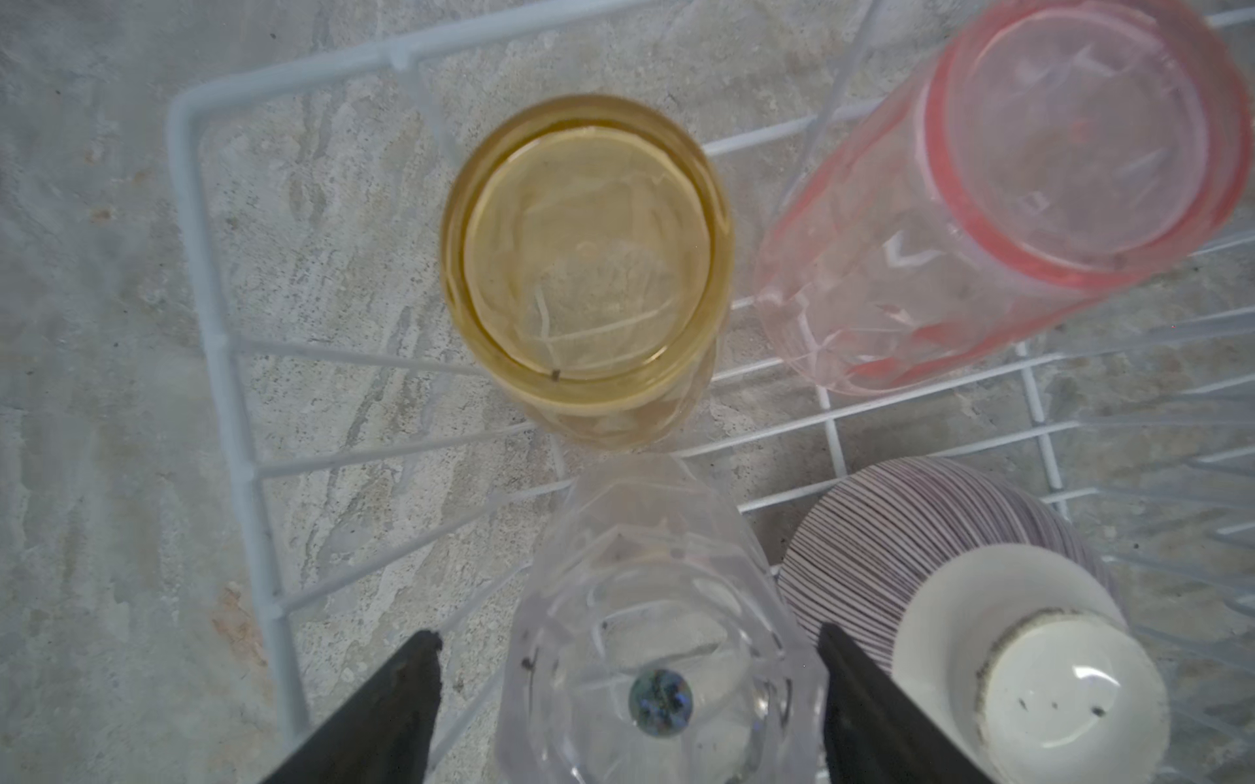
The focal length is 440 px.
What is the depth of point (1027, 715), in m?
0.118
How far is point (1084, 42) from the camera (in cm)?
9.2
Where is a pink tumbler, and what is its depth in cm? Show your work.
Pixel: (1048, 167)
Opposite edges: (930, 60), (1060, 319)
Span in pixels = √((1060 - 930)² + (319 - 60)²) = 290 px
Physical span ≈ 6.0 cm
Distance from the camera = focal length × physical span / span in pixels = 440 × 6.0 / 290 = 9.1 cm
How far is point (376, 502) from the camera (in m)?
0.203
